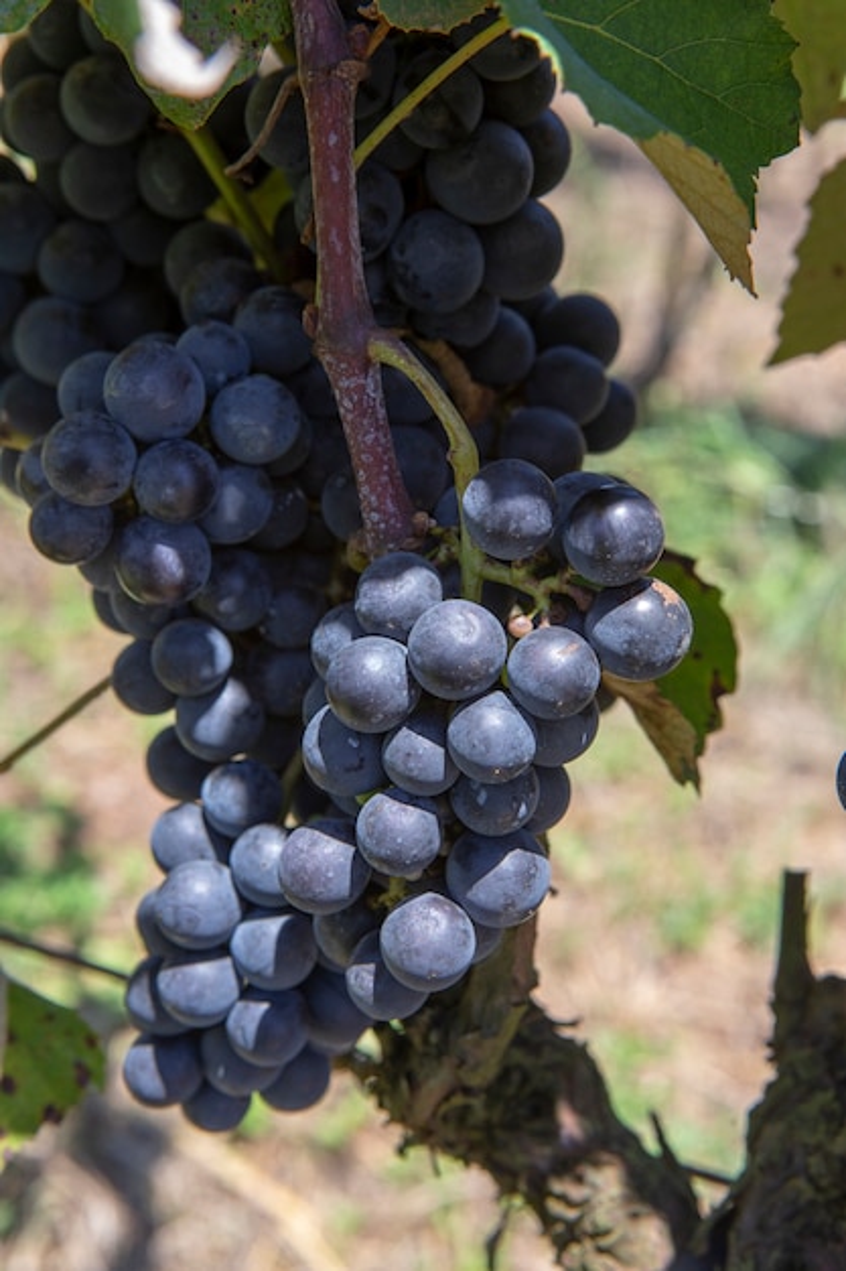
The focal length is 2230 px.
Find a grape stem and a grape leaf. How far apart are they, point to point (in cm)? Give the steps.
Grape stem: pixel (455, 445), depth ≈ 35.2 cm
Grape leaf: pixel (690, 683), depth ≈ 44.7 cm
Offset across the image ≈ 6.3 cm
Depth offset = 44.7 − 35.2 = 9.5 cm
Distance = √(offset across the image² + depth offset²) = √(6.3² + 9.5²) = 11.4 cm
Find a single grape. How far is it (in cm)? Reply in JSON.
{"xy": [640, 630], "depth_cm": 34.2}
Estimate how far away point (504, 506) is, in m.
0.340
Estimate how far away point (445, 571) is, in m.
0.362
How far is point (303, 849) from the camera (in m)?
0.372
